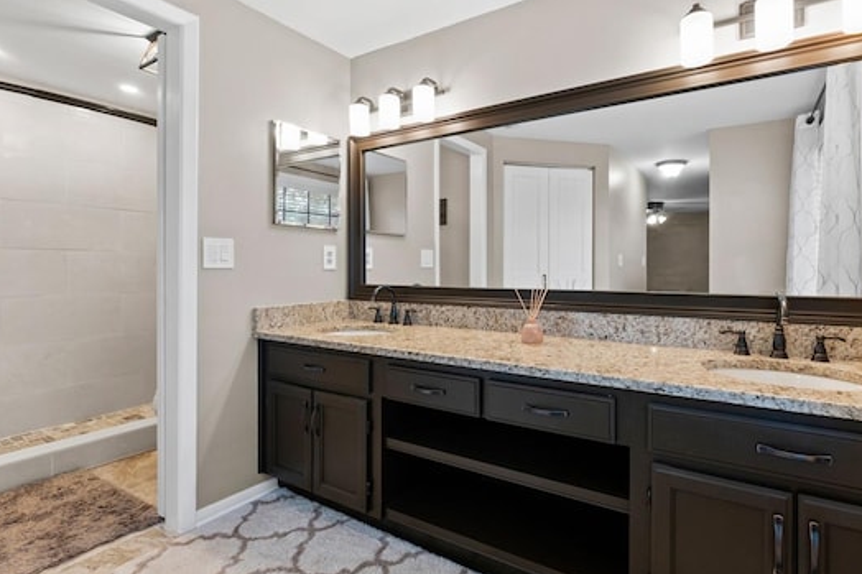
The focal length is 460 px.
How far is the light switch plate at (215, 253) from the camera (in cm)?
205.9
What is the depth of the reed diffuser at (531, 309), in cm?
204.1
